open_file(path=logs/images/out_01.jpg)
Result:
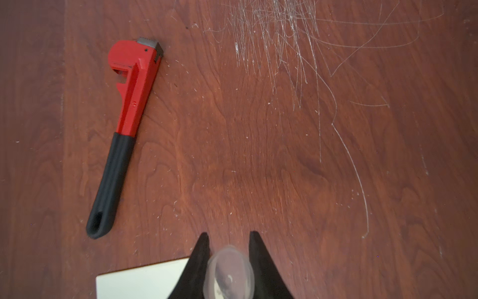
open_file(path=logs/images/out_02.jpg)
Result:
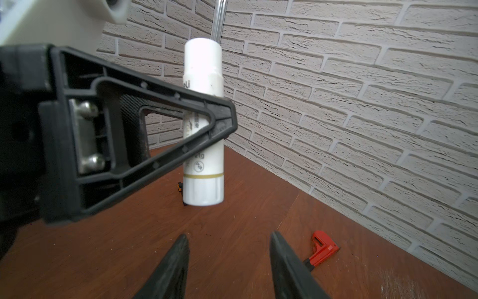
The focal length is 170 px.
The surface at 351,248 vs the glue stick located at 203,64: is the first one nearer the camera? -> Nope.
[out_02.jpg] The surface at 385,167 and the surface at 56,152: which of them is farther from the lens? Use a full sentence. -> Between the surface at 385,167 and the surface at 56,152, the one lying at greater depth is the surface at 385,167.
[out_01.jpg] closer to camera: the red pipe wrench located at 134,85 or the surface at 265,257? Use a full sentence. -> From the camera's viewpoint, the closer of the red pipe wrench located at 134,85 and the surface at 265,257 is the surface at 265,257.
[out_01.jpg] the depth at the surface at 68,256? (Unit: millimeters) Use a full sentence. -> The distance between the lens and the surface at 68,256 is 191 millimetres.
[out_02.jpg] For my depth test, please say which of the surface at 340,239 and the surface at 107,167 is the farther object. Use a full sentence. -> Measured from the camera, the farther of the surface at 340,239 and the surface at 107,167 is the surface at 340,239.
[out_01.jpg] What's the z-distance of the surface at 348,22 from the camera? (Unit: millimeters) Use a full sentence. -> By my estimate, the surface at 348,22 is 212 millimetres from the camera.
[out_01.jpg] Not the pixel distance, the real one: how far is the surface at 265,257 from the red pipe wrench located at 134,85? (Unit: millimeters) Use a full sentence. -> Between the surface at 265,257 and the red pipe wrench located at 134,85, the distance is 220 millimetres.
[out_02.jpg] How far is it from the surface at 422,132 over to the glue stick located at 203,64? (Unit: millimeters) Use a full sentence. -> The direct distance between the surface at 422,132 and the glue stick located at 203,64 works out to 660 millimetres.
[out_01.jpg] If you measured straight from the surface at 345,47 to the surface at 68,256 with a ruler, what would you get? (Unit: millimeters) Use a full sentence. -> Going straight from the surface at 345,47 to the surface at 68,256 covers 402 millimetres.
